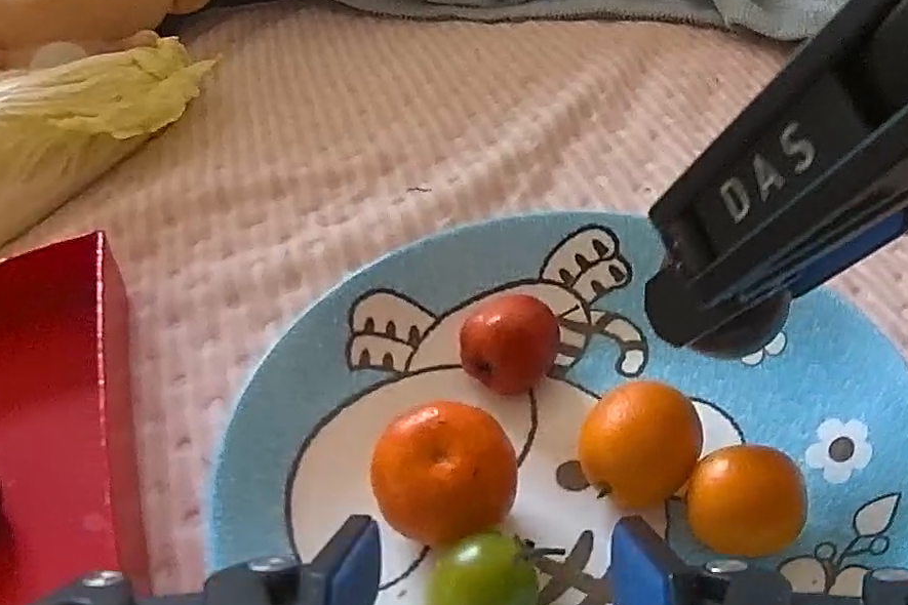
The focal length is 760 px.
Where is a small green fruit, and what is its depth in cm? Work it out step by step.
Location: (485, 585)
Endpoints: (427, 594), (538, 578)
Size in pixels = sqrt((538 - 427)^2 + (594 - 578)^2) = 112 px
True size: about 2.7 cm
Distance = focal length * true size / size in pixels = 760 * 2.7 / 112 = 18.3 cm
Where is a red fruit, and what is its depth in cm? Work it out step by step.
Location: (509, 339)
Endpoints: (474, 378), (546, 305)
Size in pixels = sqrt((546 - 474)^2 + (378 - 305)^2) = 103 px
True size: about 3.2 cm
Distance = focal length * true size / size in pixels = 760 * 3.2 / 103 = 23.6 cm
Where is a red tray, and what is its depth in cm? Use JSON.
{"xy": [7, 362], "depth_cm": 25.8}
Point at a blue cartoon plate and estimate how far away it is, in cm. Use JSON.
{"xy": [828, 395], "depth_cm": 22.2}
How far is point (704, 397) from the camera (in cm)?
23.9
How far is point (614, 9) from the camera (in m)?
0.434
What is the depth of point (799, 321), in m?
0.235
